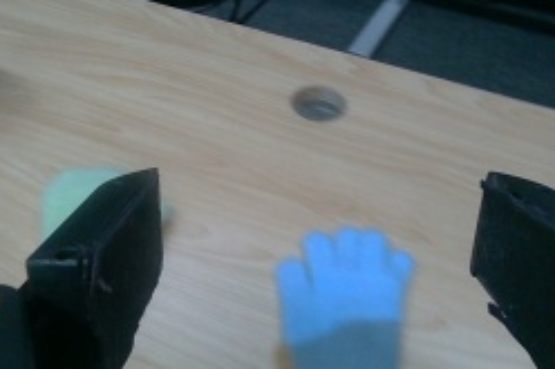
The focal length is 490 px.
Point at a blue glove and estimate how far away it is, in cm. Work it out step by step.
Pixel: (341, 289)
Edges: (283, 321), (399, 330)
Apparent size = √((399 - 283)² + (330 - 321)²) = 116 px
True size ≈ 6.9 cm
Depth = focal length · true size / apparent size = 490 · 6.9 / 116 = 29.1 cm
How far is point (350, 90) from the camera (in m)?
0.452
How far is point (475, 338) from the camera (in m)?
0.297
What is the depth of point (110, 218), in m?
0.077
